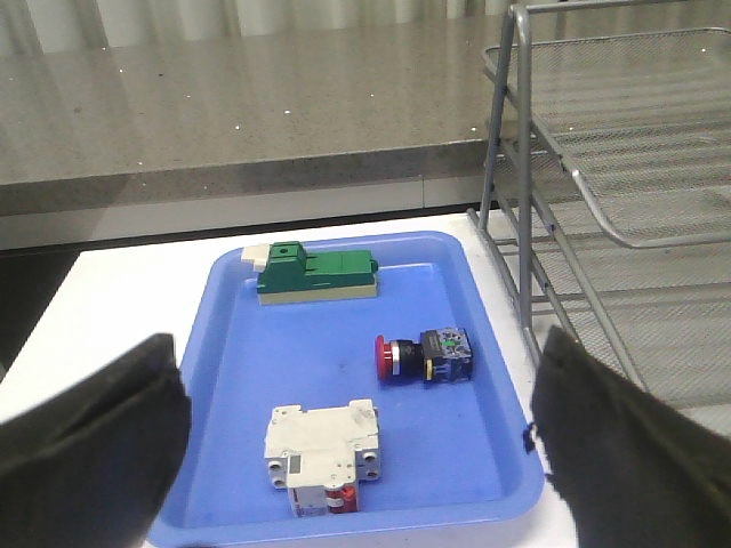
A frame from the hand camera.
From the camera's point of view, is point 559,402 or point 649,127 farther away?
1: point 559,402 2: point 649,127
2
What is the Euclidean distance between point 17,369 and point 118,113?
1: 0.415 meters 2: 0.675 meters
1
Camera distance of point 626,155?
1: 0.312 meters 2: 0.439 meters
2
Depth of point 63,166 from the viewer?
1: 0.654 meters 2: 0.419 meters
1
